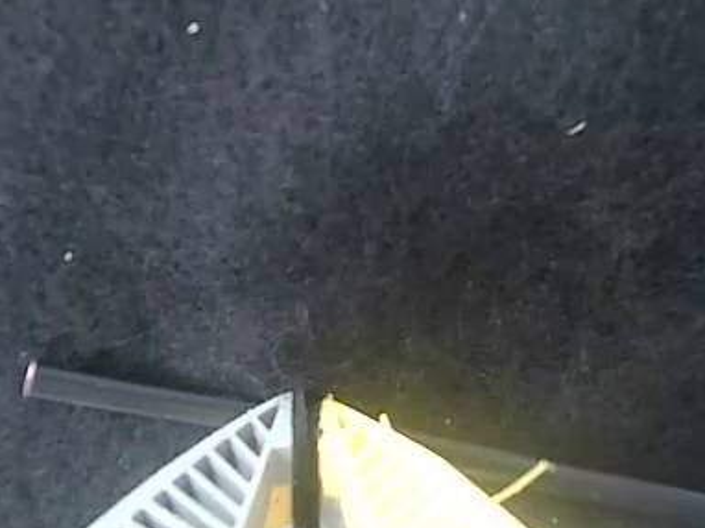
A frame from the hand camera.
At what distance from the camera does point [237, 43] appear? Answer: It's roughly 3.9 in from the lens.
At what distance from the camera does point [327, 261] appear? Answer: It's roughly 4.1 in from the lens.
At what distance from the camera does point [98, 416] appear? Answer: It's roughly 4.4 in from the lens.
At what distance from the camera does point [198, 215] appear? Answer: It's roughly 4.1 in from the lens.
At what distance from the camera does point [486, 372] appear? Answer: It's roughly 4.2 in from the lens.
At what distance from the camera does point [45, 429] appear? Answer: It's roughly 4.5 in from the lens.
